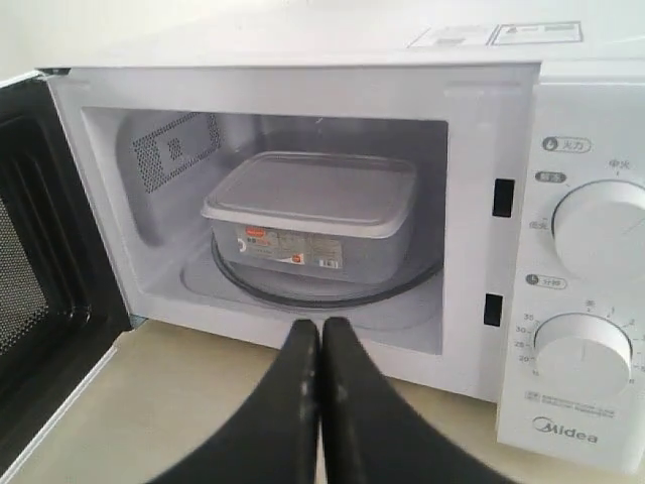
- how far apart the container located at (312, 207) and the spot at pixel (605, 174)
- Around 235 mm.
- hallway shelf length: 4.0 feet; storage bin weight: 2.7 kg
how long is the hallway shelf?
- 4.0 feet
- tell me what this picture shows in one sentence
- a white midea microwave with its door open and a clear lidded plastic container inside, with dark gripper fingers in front of it.
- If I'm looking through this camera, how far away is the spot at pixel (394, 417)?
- Approximately 76 mm.
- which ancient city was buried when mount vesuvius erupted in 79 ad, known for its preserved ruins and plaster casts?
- pompeii
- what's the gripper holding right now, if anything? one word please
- nothing
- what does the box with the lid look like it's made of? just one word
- plastic
